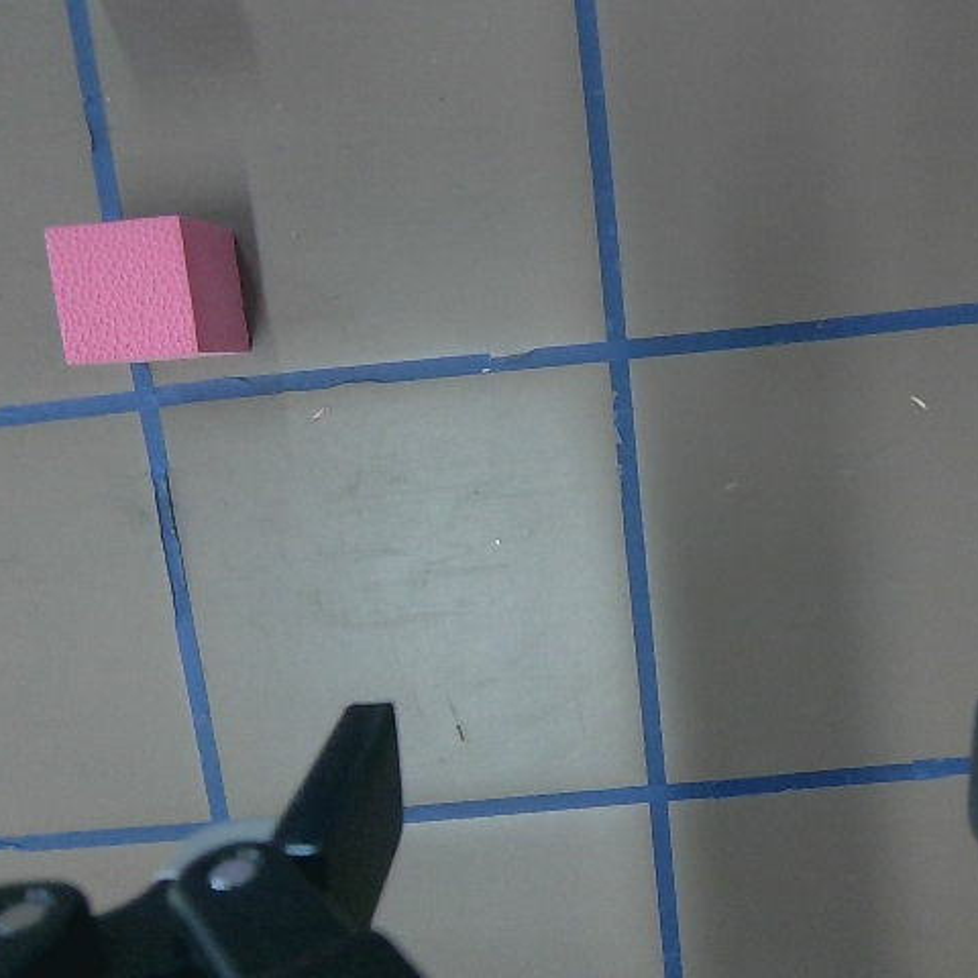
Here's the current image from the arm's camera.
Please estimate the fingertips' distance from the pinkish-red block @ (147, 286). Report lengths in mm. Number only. 352
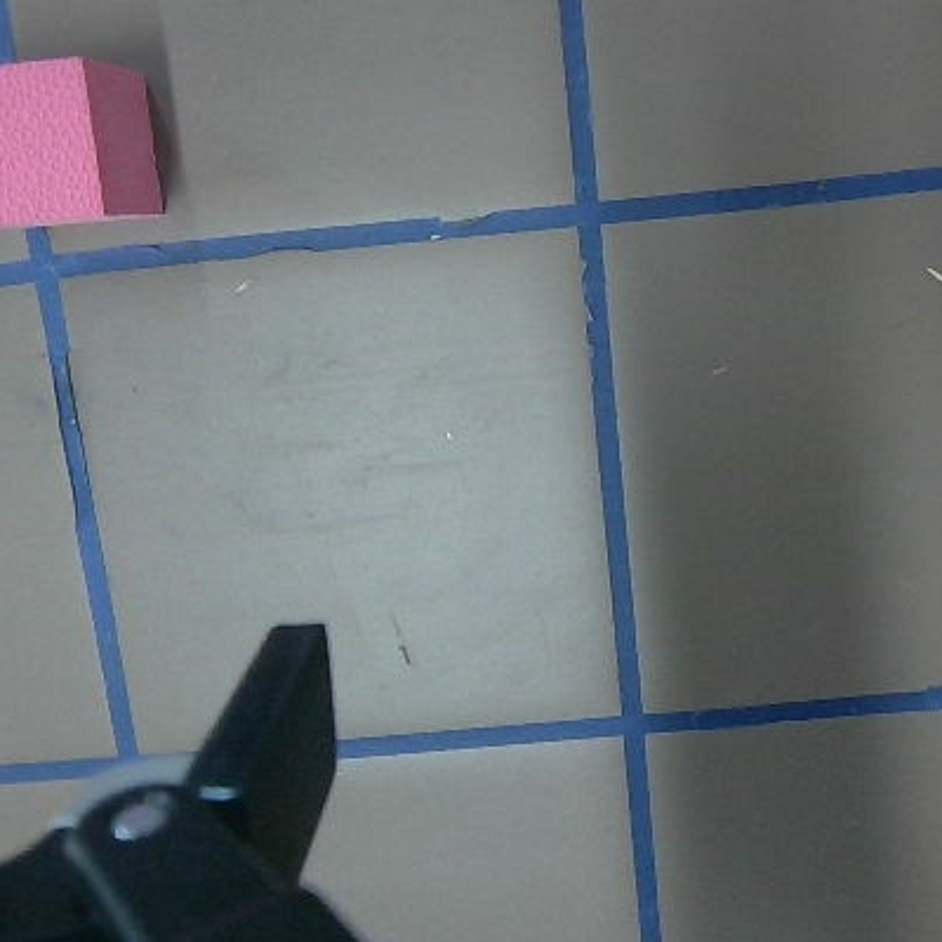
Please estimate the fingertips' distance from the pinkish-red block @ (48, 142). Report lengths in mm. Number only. 352
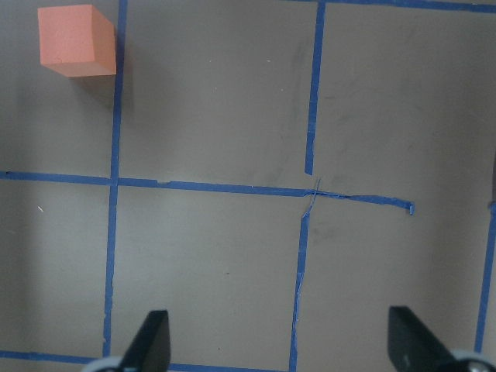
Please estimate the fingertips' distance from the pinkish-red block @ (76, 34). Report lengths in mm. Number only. 370
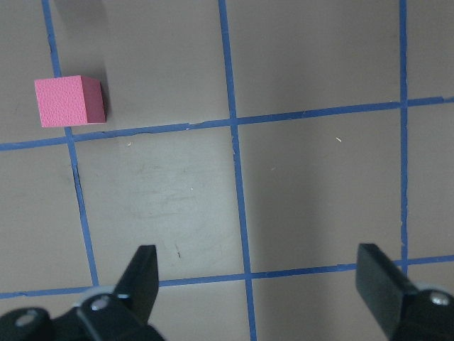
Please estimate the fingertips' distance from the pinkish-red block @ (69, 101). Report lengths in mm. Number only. 353
